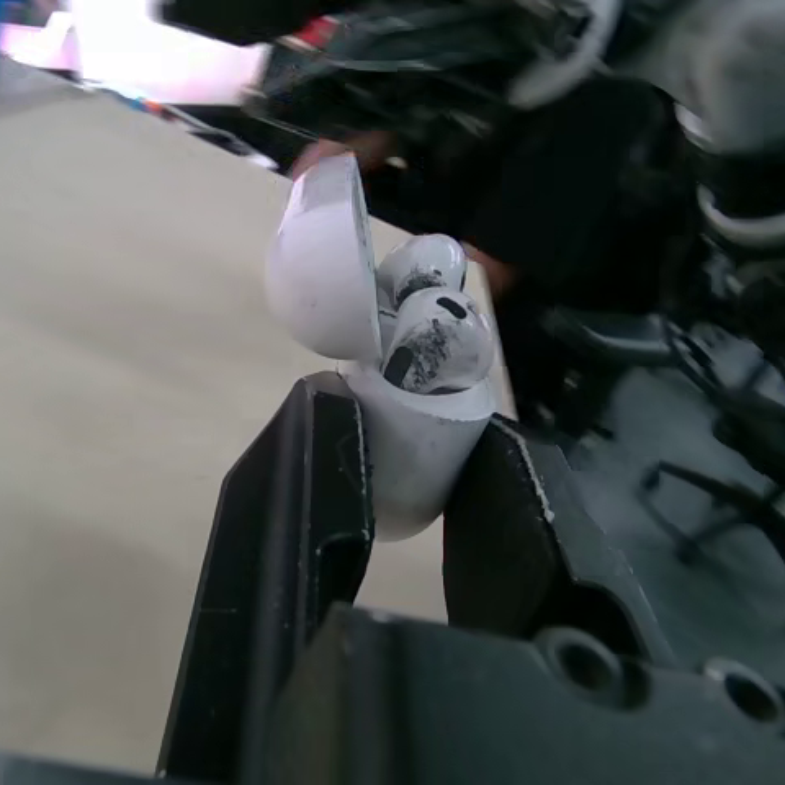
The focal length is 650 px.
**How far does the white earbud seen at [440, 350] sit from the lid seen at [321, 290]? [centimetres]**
Around 1.6 cm

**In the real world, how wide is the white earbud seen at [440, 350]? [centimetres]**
Around 1.3 cm

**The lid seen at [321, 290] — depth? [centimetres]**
Around 7.2 cm

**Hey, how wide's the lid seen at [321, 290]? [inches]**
Around 0.5 in

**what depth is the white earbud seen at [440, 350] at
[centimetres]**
Around 7.7 cm

